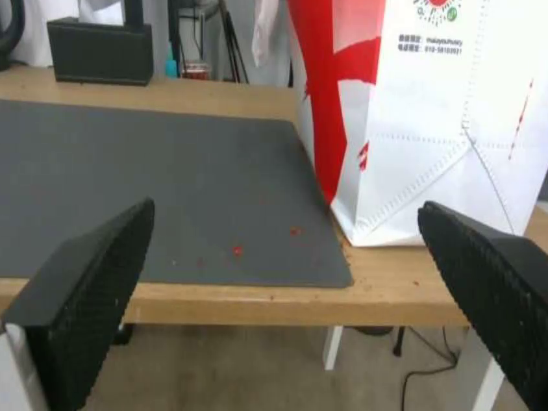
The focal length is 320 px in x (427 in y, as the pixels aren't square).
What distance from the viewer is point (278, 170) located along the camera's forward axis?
0.460 meters

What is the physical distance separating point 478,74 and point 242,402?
1.055 metres

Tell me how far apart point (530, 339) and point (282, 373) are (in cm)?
122.4

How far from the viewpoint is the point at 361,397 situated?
3.888 ft

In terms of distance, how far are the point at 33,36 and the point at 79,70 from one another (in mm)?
197

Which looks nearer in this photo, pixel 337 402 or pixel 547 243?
pixel 547 243

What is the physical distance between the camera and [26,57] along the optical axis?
30.35 inches

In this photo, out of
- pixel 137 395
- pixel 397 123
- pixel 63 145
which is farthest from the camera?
pixel 137 395

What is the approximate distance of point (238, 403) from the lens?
1092mm

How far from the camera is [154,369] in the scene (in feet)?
3.732

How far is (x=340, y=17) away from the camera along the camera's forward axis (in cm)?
29.9

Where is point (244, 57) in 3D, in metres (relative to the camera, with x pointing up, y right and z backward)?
(0.997, -0.271, -2.807)

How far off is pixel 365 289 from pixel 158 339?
45.29 inches

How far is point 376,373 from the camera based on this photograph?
1.277 m

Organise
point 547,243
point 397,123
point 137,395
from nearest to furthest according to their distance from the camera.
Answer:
point 397,123 < point 547,243 < point 137,395

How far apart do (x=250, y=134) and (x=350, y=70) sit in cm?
28.6

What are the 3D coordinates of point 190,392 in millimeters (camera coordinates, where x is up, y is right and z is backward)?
(-499, -298, -1091)

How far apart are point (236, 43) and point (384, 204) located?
98.83 inches

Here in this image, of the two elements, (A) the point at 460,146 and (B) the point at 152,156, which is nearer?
(A) the point at 460,146

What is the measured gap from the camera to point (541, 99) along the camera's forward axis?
297 millimetres

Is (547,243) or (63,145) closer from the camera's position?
(547,243)

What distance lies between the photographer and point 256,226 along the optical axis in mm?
343

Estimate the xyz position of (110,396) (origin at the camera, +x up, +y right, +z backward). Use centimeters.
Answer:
(-49.0, -56.0, -103.3)
